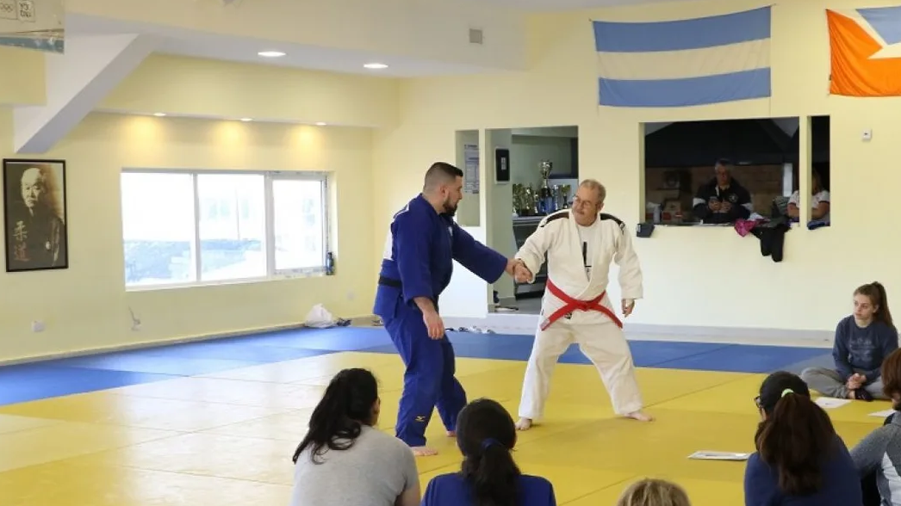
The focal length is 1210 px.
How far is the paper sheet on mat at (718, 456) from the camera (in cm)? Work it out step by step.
Endpoints: (689, 454), (748, 457)
Real span ≈ 31.8 cm
Span in pixels = √((748 - 689)² + (457 - 454)²) = 59 px
Distance = focal length · real span / span in pixels = 1210 · 31.8 / 59 = 652.2 cm
